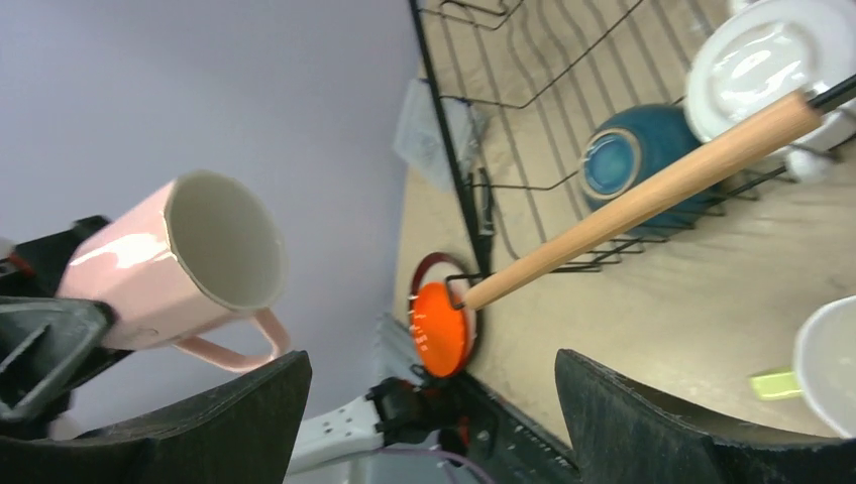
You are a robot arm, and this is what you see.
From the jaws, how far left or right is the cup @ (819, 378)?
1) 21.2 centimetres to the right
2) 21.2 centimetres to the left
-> 1
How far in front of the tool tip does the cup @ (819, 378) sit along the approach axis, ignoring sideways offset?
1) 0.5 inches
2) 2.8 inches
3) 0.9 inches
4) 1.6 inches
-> 4
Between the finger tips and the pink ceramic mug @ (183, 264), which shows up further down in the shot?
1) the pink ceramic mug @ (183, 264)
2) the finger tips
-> 2
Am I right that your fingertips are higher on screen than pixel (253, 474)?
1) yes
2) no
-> 1
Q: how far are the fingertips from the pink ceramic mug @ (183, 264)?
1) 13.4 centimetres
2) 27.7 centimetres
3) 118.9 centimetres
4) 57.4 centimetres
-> 1
